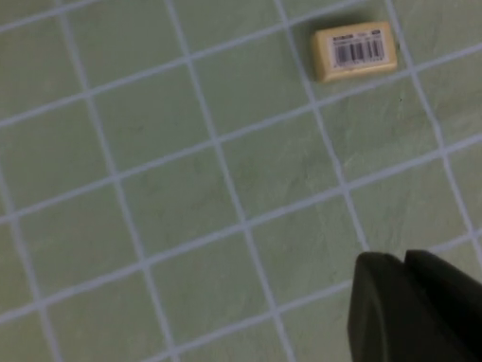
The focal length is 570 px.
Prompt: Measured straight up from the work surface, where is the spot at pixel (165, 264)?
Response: 0.000 m

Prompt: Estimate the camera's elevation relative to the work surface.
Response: 0.259 m

